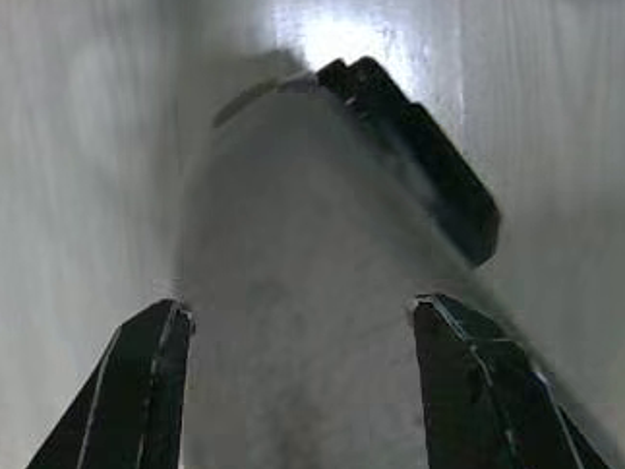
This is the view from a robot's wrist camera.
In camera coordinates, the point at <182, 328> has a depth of 10.0 centimeters.
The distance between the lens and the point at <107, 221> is 57.3 centimeters.
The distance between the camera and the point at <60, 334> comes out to 59.1 centimeters.
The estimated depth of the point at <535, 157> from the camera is 56.5 centimeters.
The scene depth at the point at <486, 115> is 55.9 centimeters.
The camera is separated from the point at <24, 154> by 56.3 centimeters.
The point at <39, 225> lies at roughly 57.4 centimeters from the camera.
